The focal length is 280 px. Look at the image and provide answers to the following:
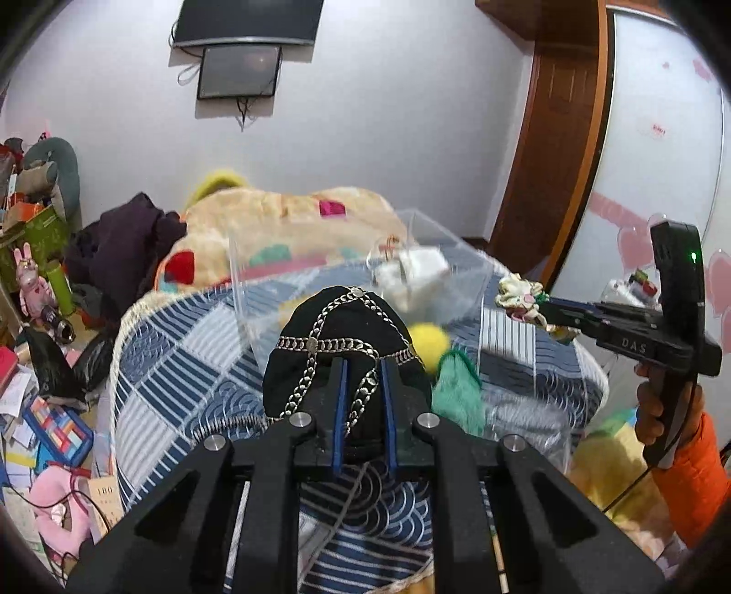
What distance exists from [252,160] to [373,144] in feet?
2.391

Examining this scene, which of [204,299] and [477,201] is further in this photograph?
[477,201]

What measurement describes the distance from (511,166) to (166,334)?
2.572 meters

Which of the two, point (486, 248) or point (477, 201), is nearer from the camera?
point (477, 201)

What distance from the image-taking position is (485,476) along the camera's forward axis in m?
0.064

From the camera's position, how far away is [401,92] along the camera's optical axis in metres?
1.400

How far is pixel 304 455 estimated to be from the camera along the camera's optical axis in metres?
0.068

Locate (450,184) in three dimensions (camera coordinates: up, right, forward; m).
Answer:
(0.851, 0.650, 1.970)

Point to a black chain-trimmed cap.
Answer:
[338, 338]

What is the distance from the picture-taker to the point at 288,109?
1224 mm

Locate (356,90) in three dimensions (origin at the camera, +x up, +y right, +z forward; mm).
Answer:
(1172, -56, 1295)

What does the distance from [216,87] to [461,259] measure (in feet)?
4.617

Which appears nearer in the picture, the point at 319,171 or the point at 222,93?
the point at 222,93

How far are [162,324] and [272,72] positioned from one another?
1368 millimetres

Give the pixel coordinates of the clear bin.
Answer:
(319, 270)

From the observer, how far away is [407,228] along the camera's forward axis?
0.404 meters

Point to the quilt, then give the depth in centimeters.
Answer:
(182, 347), 25.0 centimeters

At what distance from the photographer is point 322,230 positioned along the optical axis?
1.148ft

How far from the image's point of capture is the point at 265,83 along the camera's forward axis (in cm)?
102.8

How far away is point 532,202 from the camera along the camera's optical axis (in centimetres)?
188.1
